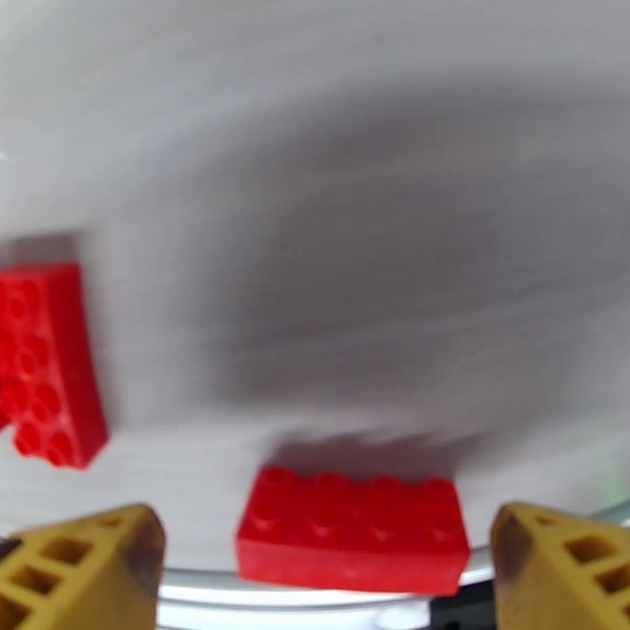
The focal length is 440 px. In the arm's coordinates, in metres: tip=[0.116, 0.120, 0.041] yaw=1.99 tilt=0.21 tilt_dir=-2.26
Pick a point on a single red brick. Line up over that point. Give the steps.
Single red brick: pixel (351, 530)
Where the gripper would land: (352, 454)
Gap right in the picture ≈ 0.002 m
Gap up in the picture ≈ -0.006 m
Picture right, in the arm's axes = (cos(yaw), sin(yaw)) = (cos(1.99), sin(1.99)) = (-0.407, 0.913)
Picture up, in the arm's axes = (-sin(yaw), cos(yaw)) = (-0.913, -0.407)
Move = gap right * picture right + gap up * picture up = 0.002 * (-0.407, 0.913) + (-0.006) * (-0.913, -0.407) = (0.005, 0.004) m
New position = tip + move = (0.116, 0.120) + (0.005, 0.004) = (0.121, 0.124) m
Length of the move = sqrt(0.005^2 + 0.004^2) = 0.006 m
Lined up already (within 0.02 m)? 0.006 < 0.02, so yes
